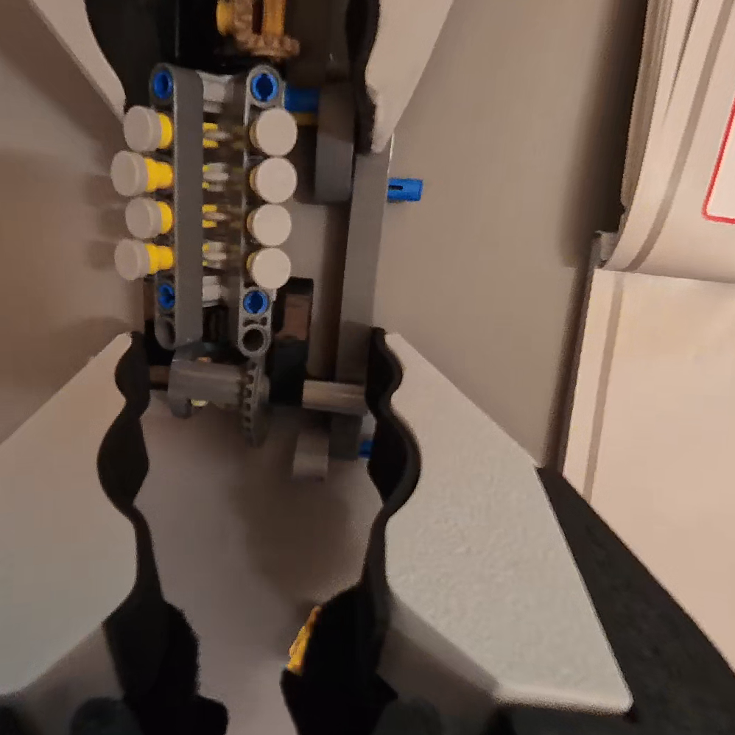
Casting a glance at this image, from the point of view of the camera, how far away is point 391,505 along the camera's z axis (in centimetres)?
9.3

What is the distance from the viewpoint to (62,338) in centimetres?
15.2

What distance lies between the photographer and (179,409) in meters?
0.139

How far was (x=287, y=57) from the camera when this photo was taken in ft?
0.429

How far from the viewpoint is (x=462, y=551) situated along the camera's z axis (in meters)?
0.080

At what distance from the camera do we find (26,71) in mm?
135

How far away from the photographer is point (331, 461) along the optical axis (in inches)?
6.48

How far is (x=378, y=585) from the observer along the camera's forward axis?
0.241 feet
